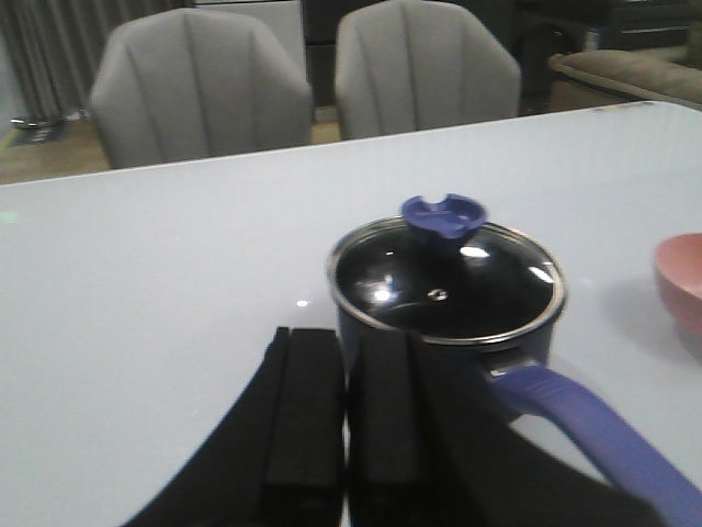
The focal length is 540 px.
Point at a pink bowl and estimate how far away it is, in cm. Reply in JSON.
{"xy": [678, 255], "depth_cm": 49.3}
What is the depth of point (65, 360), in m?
0.46
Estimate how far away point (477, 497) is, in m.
0.06
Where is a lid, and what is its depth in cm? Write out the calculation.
Pixel: (486, 290)
Edges: (328, 275), (564, 289)
Apparent size = √((564 - 328)² + (289 - 275)²) = 236 px
True size ≈ 16.4 cm
Distance from the camera = focal length × true size / apparent size = 540 × 16.4 / 236 = 37.5 cm
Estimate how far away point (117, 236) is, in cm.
65.1
